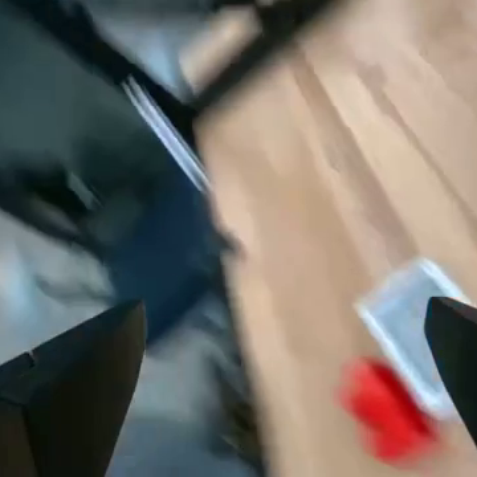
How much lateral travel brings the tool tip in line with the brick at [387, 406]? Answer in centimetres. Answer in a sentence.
The lateral move that lines the hand up with the brick at [387, 406] is 8.4 cm to the right.
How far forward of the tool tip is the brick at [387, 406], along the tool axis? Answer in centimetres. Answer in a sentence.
For the fingertips to be even with the brick at [387, 406], the arm must advance 12.8 cm.
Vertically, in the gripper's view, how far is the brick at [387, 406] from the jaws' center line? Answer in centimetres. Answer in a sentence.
In the wrist camera image, the vertical offset of the brick at [387, 406] from the gripper's pointing line is 14.3 cm down.
